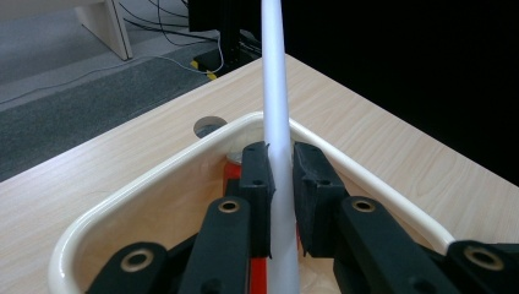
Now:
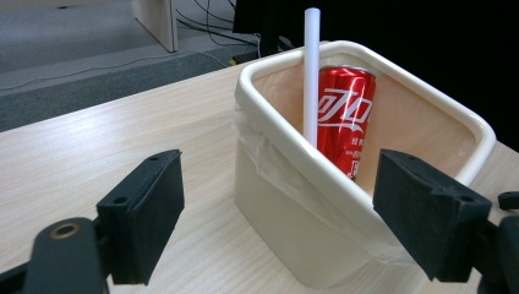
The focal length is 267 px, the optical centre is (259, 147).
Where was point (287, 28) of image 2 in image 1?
[246, 21]
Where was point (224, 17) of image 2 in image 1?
[178, 12]
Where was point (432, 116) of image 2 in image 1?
hidden
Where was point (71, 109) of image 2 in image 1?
[14, 141]
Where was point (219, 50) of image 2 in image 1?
[178, 52]
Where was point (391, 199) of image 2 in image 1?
on the gripper
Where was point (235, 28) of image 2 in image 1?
[191, 26]
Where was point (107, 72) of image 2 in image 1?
[53, 92]
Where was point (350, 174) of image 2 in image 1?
out of view
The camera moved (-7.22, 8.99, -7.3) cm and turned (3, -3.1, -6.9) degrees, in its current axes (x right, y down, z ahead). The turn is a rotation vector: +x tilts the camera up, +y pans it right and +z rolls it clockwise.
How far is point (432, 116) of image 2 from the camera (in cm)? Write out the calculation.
Same point in image 1: hidden, so can't triangulate
Estimated depth ≈ 23.4 cm
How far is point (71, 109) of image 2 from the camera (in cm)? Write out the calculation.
Same point in image 1: (14, 141)
Lens distortion: small
Corrected for the turn = (14, 141) rotated by (-3, 3.1, 6.9) degrees = (41, 128)
Shift in x = 41 - 71 = -30 px
Pixels from centre = 41 - 259 = -218 px
Depth = (focal length × move right - pixels from centre × move ahead) / shift = (267 × (-7.22) - (-218) × (-7.3)) / (-30) = (-1927.74 - 1591.4) / (-30) = -3519.14 / (-30) = 117.3 cm
